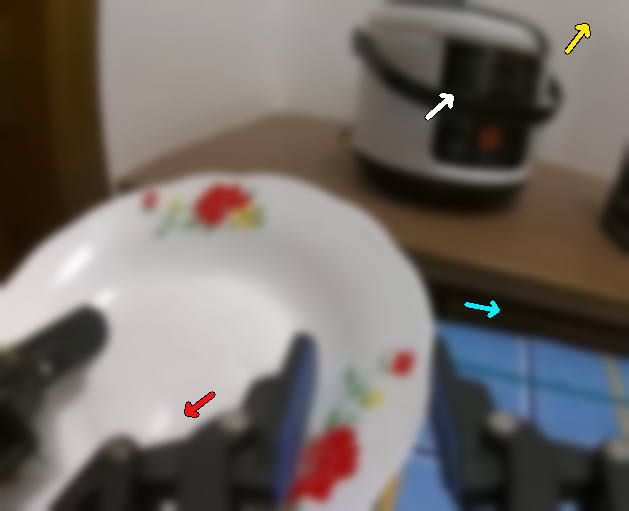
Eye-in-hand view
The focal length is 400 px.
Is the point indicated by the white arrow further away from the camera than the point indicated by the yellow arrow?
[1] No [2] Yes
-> [1] No
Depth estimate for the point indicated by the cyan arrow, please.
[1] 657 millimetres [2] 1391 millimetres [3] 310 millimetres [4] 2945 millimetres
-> [3] 310 millimetres
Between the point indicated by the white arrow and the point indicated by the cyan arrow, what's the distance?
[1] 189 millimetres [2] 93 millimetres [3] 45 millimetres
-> [1] 189 millimetres
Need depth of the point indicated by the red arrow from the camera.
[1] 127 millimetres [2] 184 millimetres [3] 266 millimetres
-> [1] 127 millimetres
